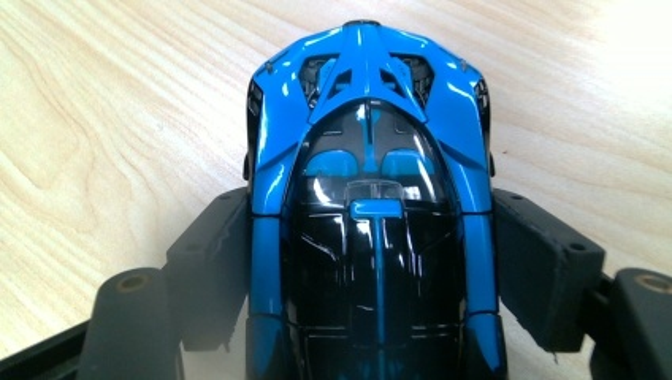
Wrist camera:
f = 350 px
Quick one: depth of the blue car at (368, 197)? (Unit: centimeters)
7.6 cm.
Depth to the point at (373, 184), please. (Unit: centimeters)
7.7 cm.
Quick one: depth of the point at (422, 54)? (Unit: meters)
0.086 m.
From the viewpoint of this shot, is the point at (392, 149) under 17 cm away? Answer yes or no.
Yes.
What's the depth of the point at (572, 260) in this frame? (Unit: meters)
0.061 m.
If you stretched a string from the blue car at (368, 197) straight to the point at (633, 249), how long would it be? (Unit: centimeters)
10.0 cm.
